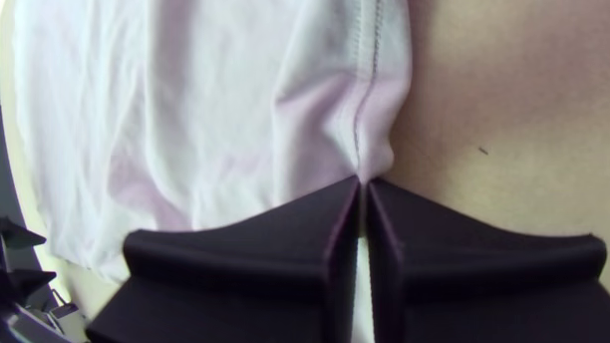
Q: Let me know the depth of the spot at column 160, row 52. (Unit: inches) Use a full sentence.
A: The spot at column 160, row 52 appears at a camera distance of 6.4 inches.
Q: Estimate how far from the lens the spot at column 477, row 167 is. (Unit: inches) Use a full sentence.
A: The camera sees the spot at column 477, row 167 at a depth of 4.3 inches.
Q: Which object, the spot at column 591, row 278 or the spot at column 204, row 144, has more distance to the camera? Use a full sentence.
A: From the camera's viewpoint, the farther of the spot at column 591, row 278 and the spot at column 204, row 144 is the spot at column 204, row 144.
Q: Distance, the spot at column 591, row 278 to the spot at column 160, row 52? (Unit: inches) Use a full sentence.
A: The vector from the spot at column 591, row 278 to the spot at column 160, row 52 has a length of 7.5 inches.
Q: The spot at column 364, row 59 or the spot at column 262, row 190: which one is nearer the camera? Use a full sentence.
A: In the depth comparison of the spot at column 364, row 59 and the spot at column 262, row 190, the closer one is the spot at column 364, row 59.
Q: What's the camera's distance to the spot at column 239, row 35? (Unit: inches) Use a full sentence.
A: From the lens, the spot at column 239, row 35 is about 5.7 inches away.
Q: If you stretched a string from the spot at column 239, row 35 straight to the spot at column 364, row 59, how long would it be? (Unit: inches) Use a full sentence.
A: The distance from the spot at column 239, row 35 to the spot at column 364, row 59 is 2.6 inches.
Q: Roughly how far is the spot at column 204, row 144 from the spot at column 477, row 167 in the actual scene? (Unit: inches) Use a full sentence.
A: The spot at column 204, row 144 and the spot at column 477, row 167 sit about 5.0 inches from each other.
